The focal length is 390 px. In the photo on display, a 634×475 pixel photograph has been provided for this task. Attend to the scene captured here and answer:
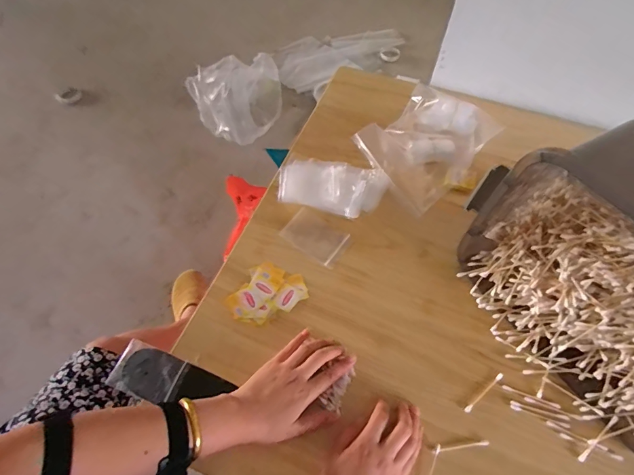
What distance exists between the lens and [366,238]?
0.633 metres

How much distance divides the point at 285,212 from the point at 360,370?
27.4 cm

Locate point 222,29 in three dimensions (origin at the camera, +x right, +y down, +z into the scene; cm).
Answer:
(-36.0, -79.6, 150.2)

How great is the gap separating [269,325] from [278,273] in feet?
0.266

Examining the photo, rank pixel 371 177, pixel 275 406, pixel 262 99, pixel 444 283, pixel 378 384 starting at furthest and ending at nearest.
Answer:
pixel 262 99 → pixel 371 177 → pixel 444 283 → pixel 378 384 → pixel 275 406

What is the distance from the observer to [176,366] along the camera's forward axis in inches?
21.32

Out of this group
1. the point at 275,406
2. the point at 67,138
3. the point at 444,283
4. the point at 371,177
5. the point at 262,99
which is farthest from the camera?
the point at 262,99

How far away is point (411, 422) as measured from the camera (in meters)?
0.468

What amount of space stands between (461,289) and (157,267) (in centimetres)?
90.5

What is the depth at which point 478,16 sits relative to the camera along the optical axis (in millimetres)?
715

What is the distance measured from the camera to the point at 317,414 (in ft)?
1.612

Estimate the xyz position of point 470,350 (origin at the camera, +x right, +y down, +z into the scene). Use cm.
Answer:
(21.5, 15.8, 55.0)

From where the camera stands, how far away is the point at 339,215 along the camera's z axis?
2.105ft

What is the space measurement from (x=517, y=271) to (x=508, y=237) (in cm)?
5.2

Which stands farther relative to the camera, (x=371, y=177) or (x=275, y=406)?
(x=371, y=177)

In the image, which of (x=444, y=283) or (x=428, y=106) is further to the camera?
(x=428, y=106)

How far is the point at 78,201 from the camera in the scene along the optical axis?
46.12 inches

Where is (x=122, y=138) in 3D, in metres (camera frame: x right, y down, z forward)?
(-0.630, -0.322, 1.272)

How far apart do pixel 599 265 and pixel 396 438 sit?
0.327 metres

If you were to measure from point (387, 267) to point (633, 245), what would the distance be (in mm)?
311

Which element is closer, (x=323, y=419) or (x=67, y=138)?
(x=323, y=419)

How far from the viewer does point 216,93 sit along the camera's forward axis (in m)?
1.321

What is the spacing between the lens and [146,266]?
45.97 inches
